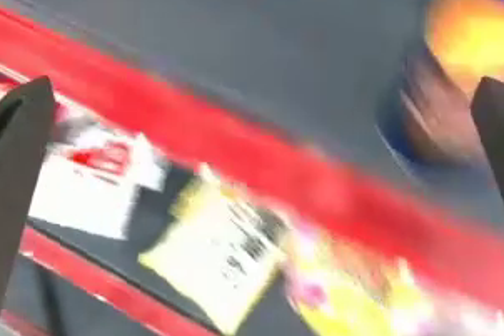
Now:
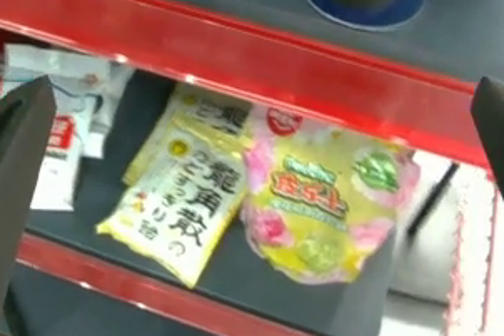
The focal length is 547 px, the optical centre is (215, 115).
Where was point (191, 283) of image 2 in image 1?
[229, 333]
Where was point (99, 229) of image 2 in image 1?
[141, 259]
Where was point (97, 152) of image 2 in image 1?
[155, 184]
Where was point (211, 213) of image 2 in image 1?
[254, 263]
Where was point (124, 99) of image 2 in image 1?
hidden
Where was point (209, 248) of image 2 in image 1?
[250, 301]
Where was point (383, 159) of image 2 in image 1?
hidden
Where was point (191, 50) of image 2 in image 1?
[254, 166]
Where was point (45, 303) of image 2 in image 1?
[83, 305]
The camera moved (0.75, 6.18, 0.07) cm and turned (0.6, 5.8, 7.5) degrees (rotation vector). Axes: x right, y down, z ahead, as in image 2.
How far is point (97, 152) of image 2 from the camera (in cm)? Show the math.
In image 1: (155, 184)
Lens distortion: small
Corrected for the turn = (155, 184) rotated by (-0.6, -5.8, -7.5) degrees = (108, 202)
Parallax in y = 202 − 152 = 50 px
Pixels from centre = 202 − 115 = 87 px
Depth = (focal length × move down − pixels from centre × move ahead) / parallax = (547 × 6.18 − 87 × 0.07) / 50 = (3380.46 − 6.09) / 50 = 3374.37 / 50 = 67.5 cm
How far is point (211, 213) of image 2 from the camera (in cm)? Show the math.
In image 1: (254, 263)
Lens distortion: small
Corrected for the turn = (254, 263) rotated by (-0.6, -5.8, -7.5) degrees = (218, 266)
Parallax in y = 266 − 213 = 53 px
Pixels from centre = 266 − 115 = 151 px
Depth = (focal length × move down − pixels from centre × move ahead) / parallax = (547 × 6.18 − 151 × 0.07) / 53 = (3380.46 − 10.57) / 53 = 3369.89 / 53 = 63.6 cm
